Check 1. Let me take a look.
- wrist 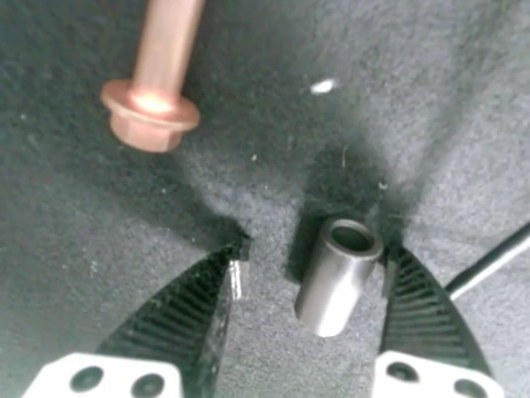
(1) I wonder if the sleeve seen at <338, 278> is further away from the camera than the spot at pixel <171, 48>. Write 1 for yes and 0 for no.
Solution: 1
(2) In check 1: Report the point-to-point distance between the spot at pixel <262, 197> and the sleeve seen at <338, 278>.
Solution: approx. 3.6 centimetres
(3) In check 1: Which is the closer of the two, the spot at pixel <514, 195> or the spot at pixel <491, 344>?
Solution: the spot at pixel <514, 195>
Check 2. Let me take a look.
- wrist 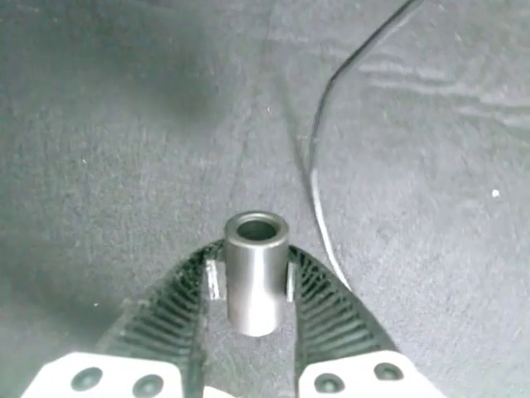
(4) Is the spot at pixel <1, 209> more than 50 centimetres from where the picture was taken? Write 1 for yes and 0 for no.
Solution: 0
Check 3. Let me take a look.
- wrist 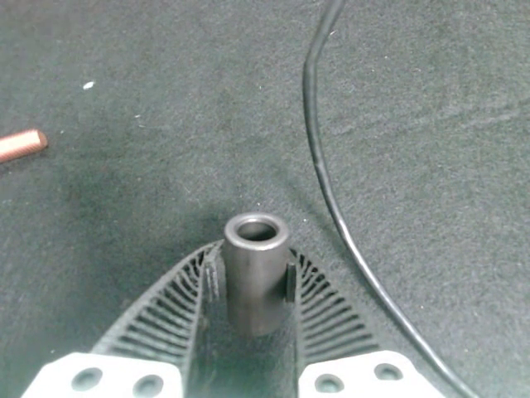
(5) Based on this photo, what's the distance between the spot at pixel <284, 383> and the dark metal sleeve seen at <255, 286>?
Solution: approx. 4.4 centimetres
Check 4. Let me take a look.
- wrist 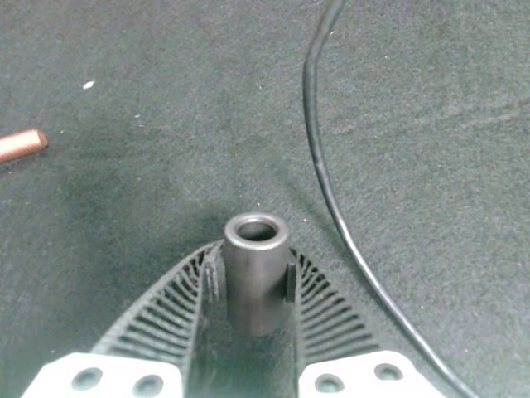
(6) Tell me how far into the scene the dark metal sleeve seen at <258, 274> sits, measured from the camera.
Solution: approx. 10.8 centimetres
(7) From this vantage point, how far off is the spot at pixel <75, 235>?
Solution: approx. 15.9 centimetres
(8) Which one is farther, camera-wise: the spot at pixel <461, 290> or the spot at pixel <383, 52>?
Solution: the spot at pixel <383, 52>
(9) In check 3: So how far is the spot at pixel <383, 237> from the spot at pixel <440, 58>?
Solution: approx. 8.9 centimetres
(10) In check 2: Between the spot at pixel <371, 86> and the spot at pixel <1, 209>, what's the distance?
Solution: approx. 20.1 centimetres
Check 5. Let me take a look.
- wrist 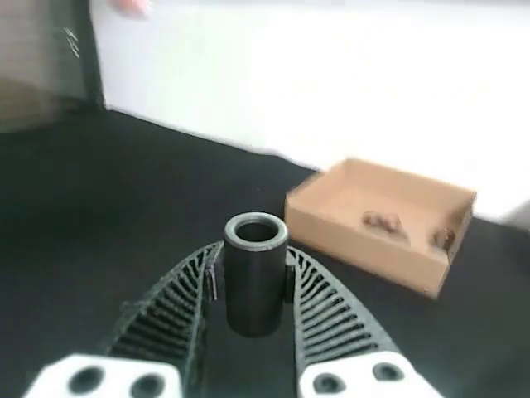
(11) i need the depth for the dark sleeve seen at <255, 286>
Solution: approx. 11.3 centimetres
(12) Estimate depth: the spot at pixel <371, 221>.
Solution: approx. 39.0 centimetres
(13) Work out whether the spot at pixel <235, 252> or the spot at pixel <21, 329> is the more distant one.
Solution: the spot at pixel <21, 329>
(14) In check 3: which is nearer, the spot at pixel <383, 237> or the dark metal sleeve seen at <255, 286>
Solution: the dark metal sleeve seen at <255, 286>
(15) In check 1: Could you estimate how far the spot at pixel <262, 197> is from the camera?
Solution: approx. 12.5 centimetres
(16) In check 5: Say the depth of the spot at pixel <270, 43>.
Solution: approx. 49.7 centimetres
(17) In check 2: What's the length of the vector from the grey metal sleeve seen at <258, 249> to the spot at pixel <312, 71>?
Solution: approx. 10.4 centimetres
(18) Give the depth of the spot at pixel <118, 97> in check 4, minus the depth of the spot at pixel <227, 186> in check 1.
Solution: 5.9 centimetres
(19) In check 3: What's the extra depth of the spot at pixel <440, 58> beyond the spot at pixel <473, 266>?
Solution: approx. 3.3 centimetres
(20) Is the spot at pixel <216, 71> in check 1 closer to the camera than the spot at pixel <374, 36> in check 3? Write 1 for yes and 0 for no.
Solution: 1
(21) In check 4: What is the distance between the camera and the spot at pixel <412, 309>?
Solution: approx. 13.5 centimetres
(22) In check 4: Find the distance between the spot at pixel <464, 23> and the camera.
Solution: approx. 17.6 centimetres
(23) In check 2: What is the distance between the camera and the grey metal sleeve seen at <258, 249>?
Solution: approx. 10.8 centimetres
